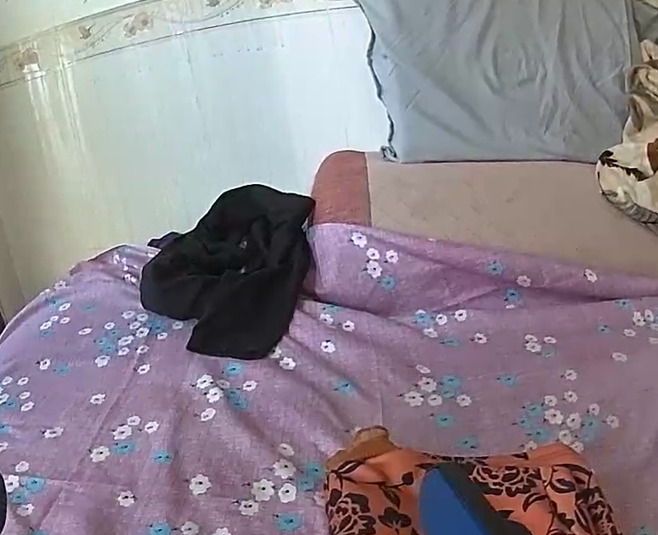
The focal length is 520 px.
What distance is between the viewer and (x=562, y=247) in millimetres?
800

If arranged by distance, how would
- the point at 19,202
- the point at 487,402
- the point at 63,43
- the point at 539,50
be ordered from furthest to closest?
1. the point at 19,202
2. the point at 63,43
3. the point at 539,50
4. the point at 487,402

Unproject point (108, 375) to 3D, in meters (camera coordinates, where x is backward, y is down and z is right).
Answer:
(-0.666, 0.149, -0.304)

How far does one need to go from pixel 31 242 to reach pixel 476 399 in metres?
1.15

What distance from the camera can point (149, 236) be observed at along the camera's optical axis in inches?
46.64

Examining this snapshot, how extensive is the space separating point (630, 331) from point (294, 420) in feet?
1.78

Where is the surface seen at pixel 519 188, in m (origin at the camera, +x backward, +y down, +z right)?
(-0.858, -0.139, 0.335)

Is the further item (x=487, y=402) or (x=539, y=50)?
(x=539, y=50)

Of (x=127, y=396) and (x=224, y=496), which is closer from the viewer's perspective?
(x=224, y=496)

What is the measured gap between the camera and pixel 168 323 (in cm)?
78.8

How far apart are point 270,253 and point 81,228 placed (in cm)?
60.8

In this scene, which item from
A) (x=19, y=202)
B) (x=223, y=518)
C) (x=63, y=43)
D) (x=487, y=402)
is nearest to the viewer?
(x=223, y=518)

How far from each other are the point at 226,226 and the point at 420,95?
0.43 meters

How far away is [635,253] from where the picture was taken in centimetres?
78.5

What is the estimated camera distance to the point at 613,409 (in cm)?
55.3

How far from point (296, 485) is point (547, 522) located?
242 mm

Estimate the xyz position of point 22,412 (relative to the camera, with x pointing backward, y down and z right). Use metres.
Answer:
(-0.586, 0.192, -0.404)

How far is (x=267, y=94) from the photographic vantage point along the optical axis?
3.431 ft

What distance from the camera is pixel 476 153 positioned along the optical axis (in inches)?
36.38

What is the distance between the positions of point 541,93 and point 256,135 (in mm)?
594

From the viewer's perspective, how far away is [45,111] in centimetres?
107.3

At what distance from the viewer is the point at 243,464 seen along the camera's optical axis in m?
0.50

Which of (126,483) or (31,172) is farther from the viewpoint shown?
(31,172)
